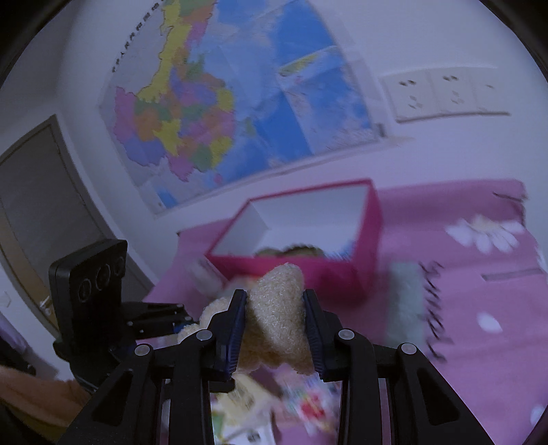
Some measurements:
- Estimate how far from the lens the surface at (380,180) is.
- 0.363m
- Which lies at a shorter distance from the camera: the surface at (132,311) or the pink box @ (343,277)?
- The surface at (132,311)
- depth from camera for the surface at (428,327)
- 0.185m
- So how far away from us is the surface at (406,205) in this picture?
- 0.336m
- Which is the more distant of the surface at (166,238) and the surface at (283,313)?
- The surface at (166,238)
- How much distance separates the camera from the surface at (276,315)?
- 0.105m
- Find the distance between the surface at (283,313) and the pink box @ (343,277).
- 0.155m
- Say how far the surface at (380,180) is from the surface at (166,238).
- 0.916m
